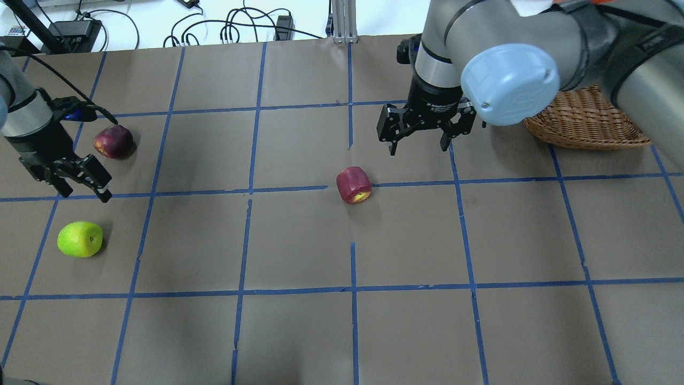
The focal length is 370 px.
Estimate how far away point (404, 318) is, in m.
0.757
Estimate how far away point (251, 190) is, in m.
0.897
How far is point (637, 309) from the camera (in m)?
0.744
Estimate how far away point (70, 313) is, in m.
0.798
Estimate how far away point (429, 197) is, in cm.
86.3
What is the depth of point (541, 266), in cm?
78.5
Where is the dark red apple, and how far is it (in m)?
(114, 141), 0.902 m
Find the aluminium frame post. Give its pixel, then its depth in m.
(344, 12), 0.974 m
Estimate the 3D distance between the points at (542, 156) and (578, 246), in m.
0.223
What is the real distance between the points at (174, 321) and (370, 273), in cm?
42.0
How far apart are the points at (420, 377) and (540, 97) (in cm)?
57.3
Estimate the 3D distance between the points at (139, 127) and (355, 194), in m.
0.615
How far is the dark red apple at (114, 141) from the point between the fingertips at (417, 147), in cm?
72.9
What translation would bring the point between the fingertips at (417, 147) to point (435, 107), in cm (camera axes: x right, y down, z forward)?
-0.3, -3.9, -13.7
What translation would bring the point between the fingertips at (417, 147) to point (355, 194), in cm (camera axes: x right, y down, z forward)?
-10.3, 8.4, 16.9
